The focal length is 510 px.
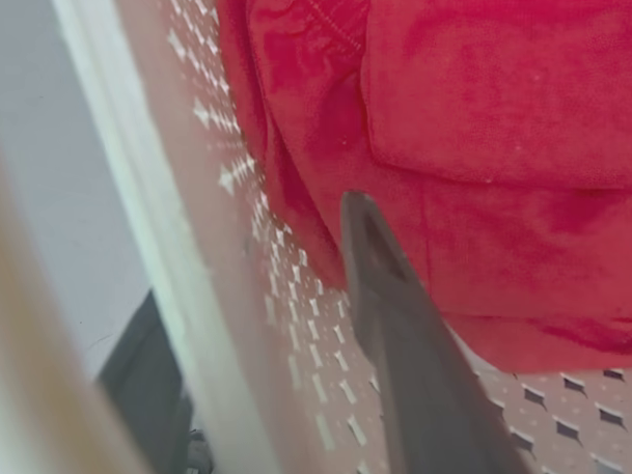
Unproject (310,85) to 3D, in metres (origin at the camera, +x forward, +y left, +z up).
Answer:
(0.225, 0.002, 0.069)

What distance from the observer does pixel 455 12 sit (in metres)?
0.203

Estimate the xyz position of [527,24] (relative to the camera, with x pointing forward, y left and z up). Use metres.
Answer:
(0.197, -0.085, 0.085)

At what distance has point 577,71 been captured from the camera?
194 mm

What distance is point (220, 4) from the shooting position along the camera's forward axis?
24.0 cm

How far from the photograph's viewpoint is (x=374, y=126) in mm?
206

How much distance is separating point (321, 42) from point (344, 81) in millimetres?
22

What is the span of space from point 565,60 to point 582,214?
0.213ft

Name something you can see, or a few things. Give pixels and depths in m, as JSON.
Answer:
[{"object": "crumpled red garment", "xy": [573, 77], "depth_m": 0.194}]

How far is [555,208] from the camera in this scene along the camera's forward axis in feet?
0.712

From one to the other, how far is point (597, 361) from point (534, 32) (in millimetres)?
154

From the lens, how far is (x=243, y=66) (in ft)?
0.786

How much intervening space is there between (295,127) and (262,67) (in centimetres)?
3.5

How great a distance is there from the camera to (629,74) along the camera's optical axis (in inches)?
7.52

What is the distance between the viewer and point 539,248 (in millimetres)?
221
